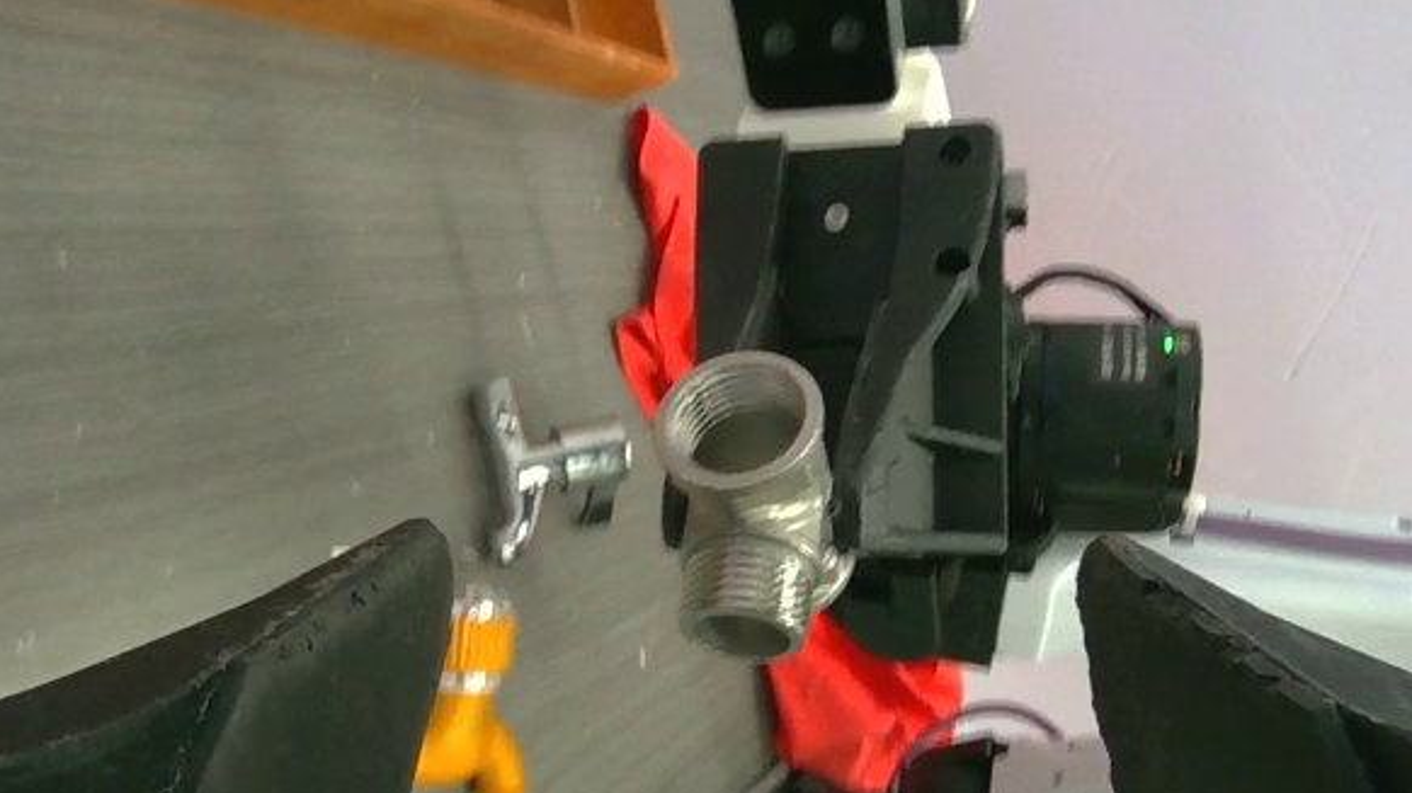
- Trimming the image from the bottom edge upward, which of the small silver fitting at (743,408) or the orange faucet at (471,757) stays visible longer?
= the small silver fitting
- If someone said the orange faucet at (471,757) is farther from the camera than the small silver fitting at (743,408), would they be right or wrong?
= right
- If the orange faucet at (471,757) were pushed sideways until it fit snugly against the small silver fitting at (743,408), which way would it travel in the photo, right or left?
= right
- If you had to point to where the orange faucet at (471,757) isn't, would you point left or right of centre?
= right
